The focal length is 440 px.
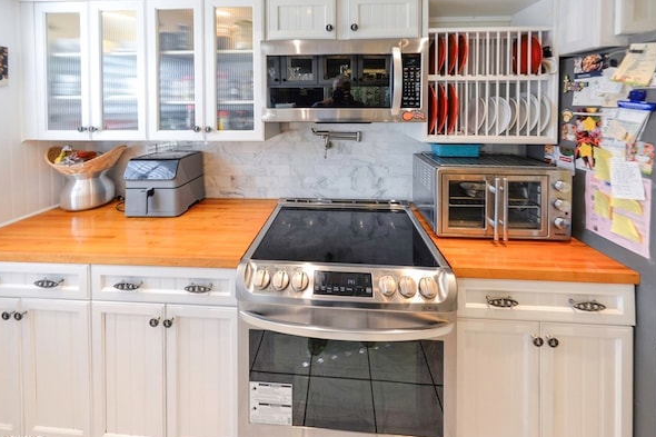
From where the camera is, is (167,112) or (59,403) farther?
(167,112)

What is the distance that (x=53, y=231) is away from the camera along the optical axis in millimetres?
1920

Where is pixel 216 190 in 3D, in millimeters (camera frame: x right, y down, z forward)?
(-635, -158, 2482)

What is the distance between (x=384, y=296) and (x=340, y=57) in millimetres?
1041

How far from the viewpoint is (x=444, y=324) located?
1.45 meters

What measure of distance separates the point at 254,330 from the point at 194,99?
1.17 metres

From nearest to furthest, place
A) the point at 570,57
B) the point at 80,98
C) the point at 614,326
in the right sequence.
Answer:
the point at 614,326 → the point at 570,57 → the point at 80,98

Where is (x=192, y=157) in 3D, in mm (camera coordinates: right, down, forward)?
(-709, -321, 2291)

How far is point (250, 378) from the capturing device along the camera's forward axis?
5.17ft

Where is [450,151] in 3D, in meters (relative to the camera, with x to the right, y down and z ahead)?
(0.60, -0.33, 2.14)

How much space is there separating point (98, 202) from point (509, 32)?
2166 millimetres

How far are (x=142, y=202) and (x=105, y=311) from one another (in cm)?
64

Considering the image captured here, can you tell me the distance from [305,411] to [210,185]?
140cm

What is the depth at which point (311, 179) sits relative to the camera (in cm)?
242

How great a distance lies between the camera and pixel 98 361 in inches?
65.7

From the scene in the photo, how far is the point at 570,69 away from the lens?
1.79m

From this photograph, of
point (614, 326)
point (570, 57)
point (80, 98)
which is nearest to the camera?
point (614, 326)

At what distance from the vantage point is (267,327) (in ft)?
4.89

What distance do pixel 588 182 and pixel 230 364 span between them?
59.6 inches

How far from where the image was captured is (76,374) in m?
1.68

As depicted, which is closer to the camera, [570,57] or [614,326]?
[614,326]

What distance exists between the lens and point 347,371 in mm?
1525

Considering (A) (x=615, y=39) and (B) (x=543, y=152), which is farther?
(B) (x=543, y=152)
